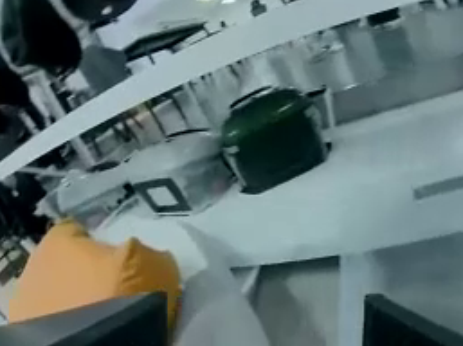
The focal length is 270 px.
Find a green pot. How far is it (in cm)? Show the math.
Pixel: (272, 137)
Edges: (224, 157), (314, 116)
Apparent size = √((314 − 224)² + (157 − 116)²) = 99 px
Actual size ≈ 28.4 cm
Depth = focal length × actual size / apparent size = 270 × 28.4 / 99 = 77.5 cm
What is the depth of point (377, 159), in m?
0.722
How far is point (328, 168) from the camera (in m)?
0.788
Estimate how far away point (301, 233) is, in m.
0.603
